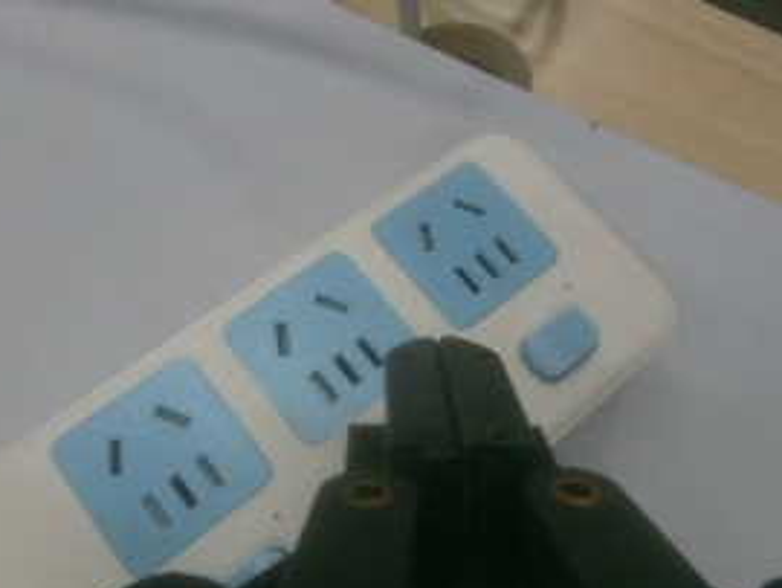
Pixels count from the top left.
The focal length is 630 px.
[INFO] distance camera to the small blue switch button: 0.14 m
